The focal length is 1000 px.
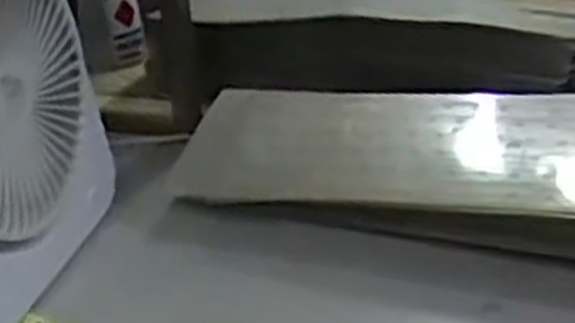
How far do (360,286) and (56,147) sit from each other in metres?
0.204

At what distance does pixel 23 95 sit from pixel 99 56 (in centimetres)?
39.2

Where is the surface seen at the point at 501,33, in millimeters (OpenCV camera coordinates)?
(165, -99, 766)

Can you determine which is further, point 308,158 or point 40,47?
point 308,158

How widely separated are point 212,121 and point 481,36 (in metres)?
0.221

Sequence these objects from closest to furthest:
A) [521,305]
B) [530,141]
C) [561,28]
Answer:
[521,305] < [530,141] < [561,28]

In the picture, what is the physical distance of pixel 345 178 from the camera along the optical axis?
0.612 m

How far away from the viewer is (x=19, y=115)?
57.2 centimetres

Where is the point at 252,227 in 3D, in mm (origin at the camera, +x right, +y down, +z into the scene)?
(-22, 43, 644)

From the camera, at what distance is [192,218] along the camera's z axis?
0.665 metres

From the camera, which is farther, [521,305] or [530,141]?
[530,141]

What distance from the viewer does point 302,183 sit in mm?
623

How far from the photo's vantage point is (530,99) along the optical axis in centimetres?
65.8

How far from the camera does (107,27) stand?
95.6 cm

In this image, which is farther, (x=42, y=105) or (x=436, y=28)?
(x=436, y=28)

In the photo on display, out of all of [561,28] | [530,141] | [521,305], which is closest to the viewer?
[521,305]

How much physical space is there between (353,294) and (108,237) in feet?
0.583

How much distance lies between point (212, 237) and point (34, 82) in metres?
0.155

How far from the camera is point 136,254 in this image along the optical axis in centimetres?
65.9

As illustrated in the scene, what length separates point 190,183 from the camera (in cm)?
66.4

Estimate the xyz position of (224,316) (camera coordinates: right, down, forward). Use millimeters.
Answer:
(-38, 94, 610)

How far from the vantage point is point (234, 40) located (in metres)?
0.846

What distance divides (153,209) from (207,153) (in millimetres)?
53
